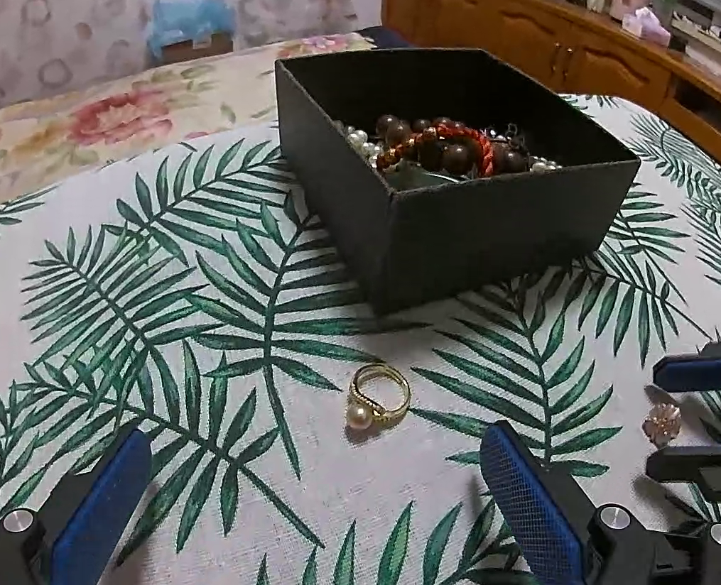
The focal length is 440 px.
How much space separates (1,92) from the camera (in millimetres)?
1264

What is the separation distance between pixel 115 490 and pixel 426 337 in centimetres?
11.5

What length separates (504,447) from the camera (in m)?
0.102

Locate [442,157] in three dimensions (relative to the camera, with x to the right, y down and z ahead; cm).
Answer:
(3.6, -5.8, 18.2)

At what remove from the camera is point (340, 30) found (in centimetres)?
188.3

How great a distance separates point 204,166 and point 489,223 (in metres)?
0.156

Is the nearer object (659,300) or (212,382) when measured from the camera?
(212,382)

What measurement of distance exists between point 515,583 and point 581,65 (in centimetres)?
150.8

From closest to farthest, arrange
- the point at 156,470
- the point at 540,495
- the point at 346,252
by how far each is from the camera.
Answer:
the point at 540,495, the point at 156,470, the point at 346,252

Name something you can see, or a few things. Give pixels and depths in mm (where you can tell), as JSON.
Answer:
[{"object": "black box", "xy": [460, 223], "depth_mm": 139}, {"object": "palm-leaf cloth", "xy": [247, 536], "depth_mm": 107}, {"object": "pearl ring", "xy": [376, 395]}, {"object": "small pink flower earring", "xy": [664, 420], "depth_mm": 131}]

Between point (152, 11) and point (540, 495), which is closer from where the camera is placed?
point (540, 495)

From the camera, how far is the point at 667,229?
224mm

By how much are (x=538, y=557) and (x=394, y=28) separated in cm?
232.5

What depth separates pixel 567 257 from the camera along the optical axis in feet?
0.618

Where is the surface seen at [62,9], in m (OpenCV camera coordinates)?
(-1.181, -1.200, 1.204)

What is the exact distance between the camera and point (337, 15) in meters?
1.828

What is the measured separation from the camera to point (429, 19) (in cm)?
168.3

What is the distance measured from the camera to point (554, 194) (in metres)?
0.147
